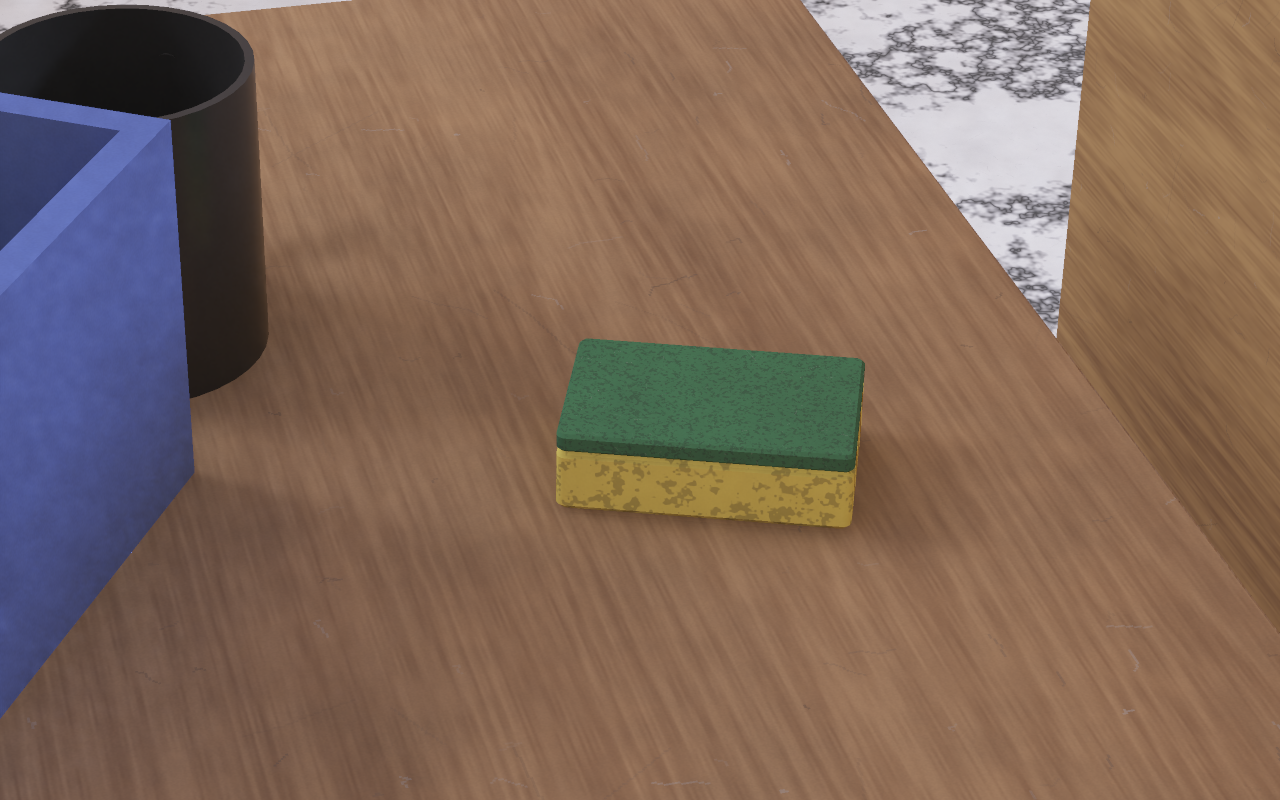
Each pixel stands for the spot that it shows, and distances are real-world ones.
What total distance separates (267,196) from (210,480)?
0.598 ft

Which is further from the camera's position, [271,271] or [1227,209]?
[1227,209]

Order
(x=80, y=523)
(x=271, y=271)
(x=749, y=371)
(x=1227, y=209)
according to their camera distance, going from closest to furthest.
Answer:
(x=80, y=523) < (x=749, y=371) < (x=271, y=271) < (x=1227, y=209)

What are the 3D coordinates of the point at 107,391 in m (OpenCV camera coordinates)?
(-0.150, -0.002, 0.891)

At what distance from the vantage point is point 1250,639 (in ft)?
2.953

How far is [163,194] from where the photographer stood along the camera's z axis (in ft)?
2.969

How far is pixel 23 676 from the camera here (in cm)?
86.9

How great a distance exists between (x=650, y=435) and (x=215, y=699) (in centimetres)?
15.5

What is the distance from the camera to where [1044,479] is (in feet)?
3.179

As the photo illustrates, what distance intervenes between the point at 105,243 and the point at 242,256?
0.123 m

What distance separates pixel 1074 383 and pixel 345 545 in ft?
0.810

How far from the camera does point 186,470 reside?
95.8cm

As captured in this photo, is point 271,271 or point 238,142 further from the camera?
point 271,271

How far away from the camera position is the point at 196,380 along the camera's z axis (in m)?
0.998

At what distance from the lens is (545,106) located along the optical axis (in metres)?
1.179

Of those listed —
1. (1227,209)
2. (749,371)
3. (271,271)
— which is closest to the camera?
(749,371)

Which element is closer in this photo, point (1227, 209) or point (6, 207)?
point (6, 207)

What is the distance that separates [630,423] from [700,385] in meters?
0.031

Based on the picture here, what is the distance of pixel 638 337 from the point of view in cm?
103.7

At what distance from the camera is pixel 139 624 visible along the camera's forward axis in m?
0.897

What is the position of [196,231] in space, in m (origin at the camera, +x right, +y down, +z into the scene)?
(-0.136, -0.052, 0.972)

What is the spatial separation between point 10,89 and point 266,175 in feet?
0.469

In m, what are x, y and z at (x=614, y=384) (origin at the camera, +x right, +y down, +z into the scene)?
(-0.008, -0.005, 0.961)
